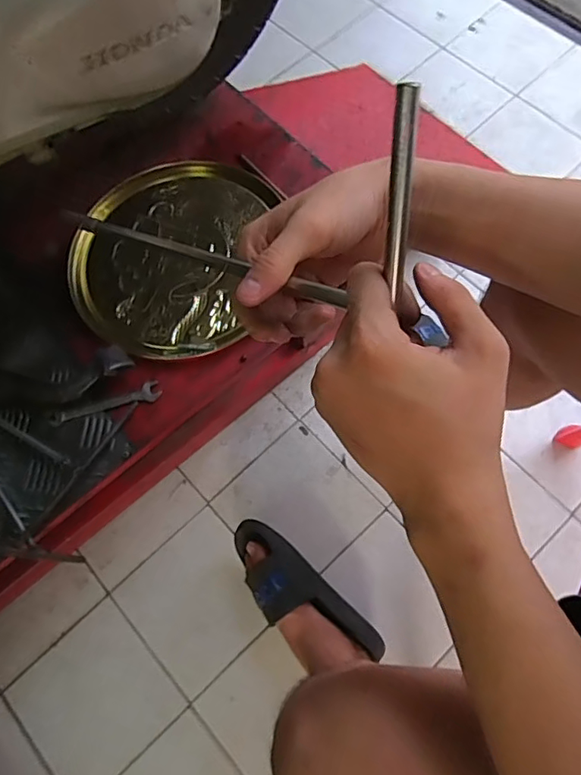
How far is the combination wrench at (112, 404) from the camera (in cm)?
56.7
